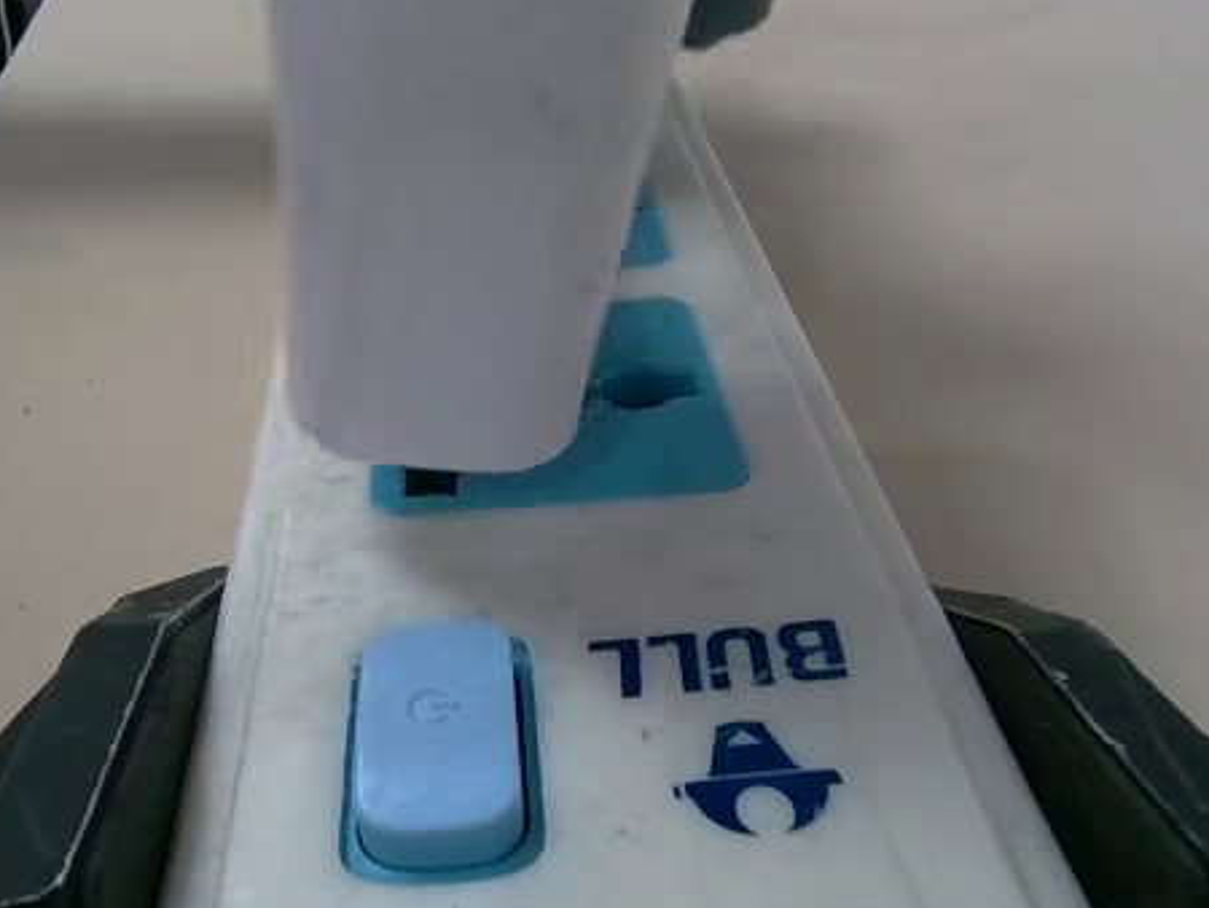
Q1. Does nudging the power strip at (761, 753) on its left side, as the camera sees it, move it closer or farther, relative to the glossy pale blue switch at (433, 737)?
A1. farther

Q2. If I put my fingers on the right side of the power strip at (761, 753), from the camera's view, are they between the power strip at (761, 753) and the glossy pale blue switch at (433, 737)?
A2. no

